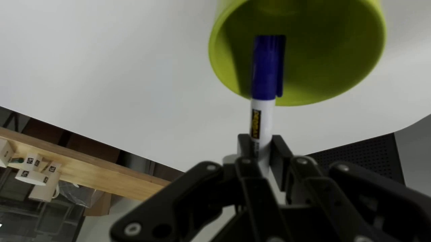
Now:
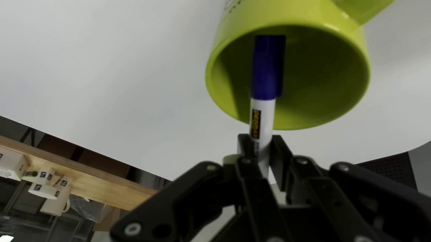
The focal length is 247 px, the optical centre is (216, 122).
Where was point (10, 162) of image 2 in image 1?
out of view
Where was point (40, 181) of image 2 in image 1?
[27, 167]
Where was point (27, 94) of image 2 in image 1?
[10, 76]
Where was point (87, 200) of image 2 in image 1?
[77, 186]
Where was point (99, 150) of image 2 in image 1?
[88, 134]
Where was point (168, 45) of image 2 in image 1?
[162, 22]
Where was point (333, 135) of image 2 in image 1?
[327, 116]
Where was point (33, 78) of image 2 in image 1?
[16, 58]
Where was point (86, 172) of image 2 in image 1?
[75, 157]
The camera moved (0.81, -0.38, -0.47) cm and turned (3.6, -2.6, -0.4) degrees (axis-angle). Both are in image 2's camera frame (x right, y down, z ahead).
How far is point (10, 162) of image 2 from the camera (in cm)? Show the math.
Same point in image 1: out of view, so can't triangulate
Estimated depth: about 84.0 cm
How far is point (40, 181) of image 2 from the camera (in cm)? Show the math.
Same point in image 1: (27, 167)
Lens distortion: small
Without the rotation = (27, 167) rotated by (-3.6, 2.6, 0.4) degrees = (42, 180)
Parallax in x = 42 - 40 = 2 px, too small to triangulate
Estimated depth: about 92.6 cm
